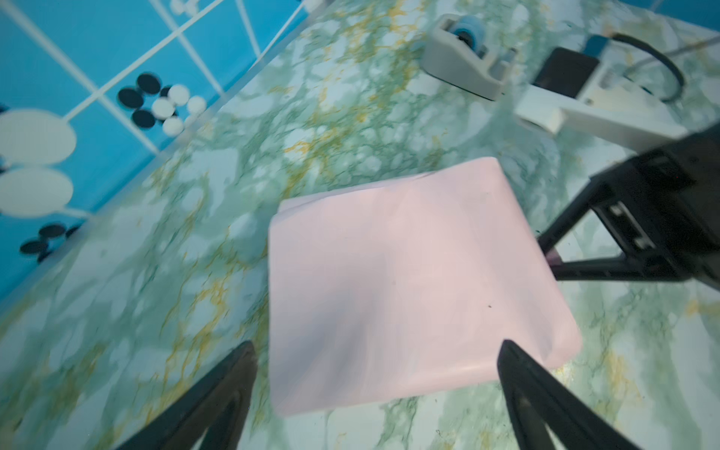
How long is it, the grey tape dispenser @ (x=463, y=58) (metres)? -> 0.12
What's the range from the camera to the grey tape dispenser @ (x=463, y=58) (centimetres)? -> 32
